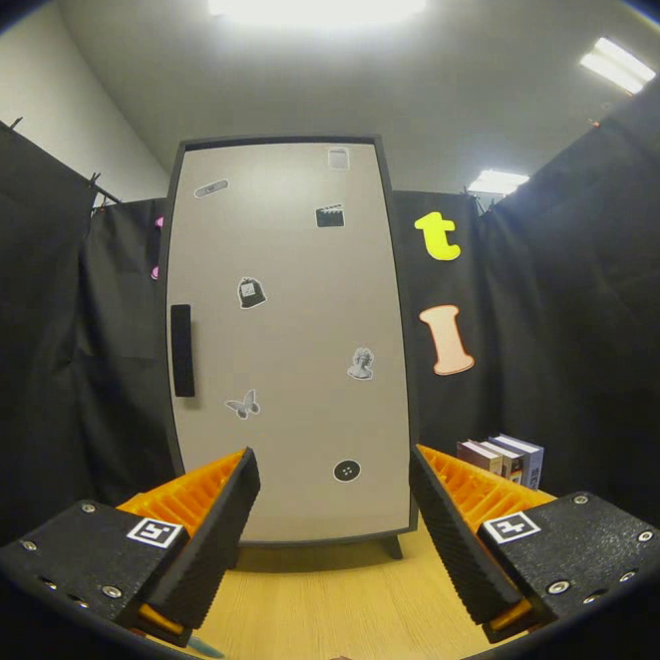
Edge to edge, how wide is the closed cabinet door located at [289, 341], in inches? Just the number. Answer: 13.1
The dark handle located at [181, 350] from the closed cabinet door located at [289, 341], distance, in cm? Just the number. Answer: 15.3
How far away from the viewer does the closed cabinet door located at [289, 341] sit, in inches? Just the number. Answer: 17.7
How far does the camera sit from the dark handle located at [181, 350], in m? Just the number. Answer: 0.414
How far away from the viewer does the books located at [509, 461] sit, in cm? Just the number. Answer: 49.8
